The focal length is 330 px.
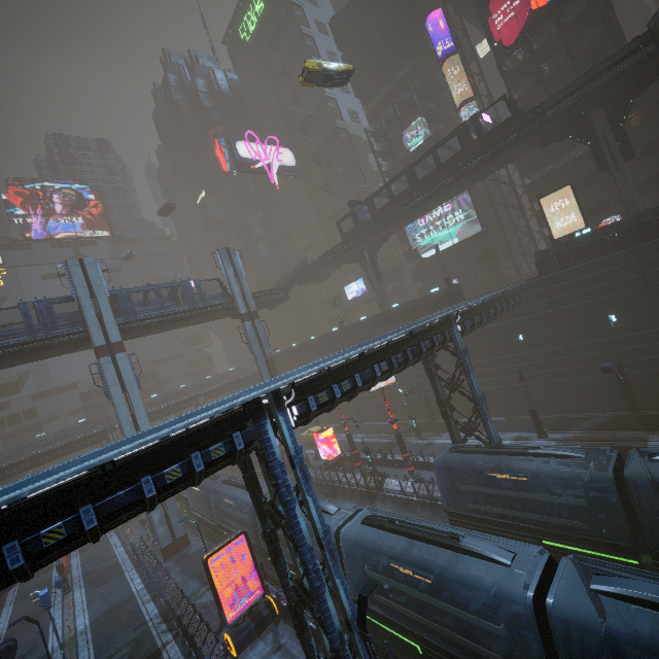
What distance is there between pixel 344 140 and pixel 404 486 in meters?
56.6

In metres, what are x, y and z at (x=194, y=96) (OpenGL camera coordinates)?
(-32.85, 56.58, -79.94)

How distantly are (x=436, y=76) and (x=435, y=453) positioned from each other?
49169 millimetres

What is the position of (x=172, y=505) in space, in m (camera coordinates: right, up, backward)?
(-13.82, -15.45, -29.00)

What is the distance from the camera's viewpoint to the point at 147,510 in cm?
902

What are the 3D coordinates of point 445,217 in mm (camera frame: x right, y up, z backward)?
(15018, 14484, -42719)

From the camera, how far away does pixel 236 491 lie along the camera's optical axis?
2717 cm

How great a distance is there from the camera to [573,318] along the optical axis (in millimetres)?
26812

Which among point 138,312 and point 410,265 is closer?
point 138,312

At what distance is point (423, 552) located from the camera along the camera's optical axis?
42.8 ft

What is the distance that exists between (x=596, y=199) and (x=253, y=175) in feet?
227

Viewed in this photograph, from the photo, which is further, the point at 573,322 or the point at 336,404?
the point at 573,322

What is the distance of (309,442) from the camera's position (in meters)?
47.8

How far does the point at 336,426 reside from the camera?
50.9 metres

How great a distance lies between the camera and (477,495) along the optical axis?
63.5 feet

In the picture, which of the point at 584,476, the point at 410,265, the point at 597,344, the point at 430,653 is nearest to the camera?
the point at 430,653

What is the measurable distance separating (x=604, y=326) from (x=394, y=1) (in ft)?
150

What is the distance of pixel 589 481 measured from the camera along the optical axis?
1418 centimetres

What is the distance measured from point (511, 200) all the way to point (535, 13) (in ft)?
69.7

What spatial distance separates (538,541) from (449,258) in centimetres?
3538

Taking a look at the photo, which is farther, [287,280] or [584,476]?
[287,280]

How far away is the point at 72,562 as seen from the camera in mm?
34719

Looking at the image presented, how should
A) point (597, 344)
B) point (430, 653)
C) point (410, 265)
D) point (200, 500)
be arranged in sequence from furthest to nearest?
point (410, 265), point (200, 500), point (597, 344), point (430, 653)
